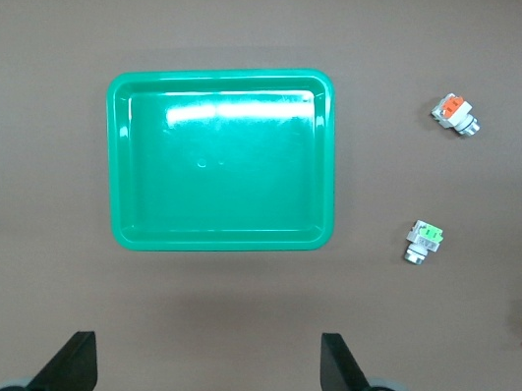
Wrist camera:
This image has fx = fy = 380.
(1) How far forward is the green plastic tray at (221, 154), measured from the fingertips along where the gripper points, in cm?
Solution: Roughly 42.9 centimeters ahead of the tips.
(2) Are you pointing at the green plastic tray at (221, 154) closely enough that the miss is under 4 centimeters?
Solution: No
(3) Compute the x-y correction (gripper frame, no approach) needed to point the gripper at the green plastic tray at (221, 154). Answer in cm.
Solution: The gripper should go 0.9 centimeters to the left and 9.1 centimeters up.
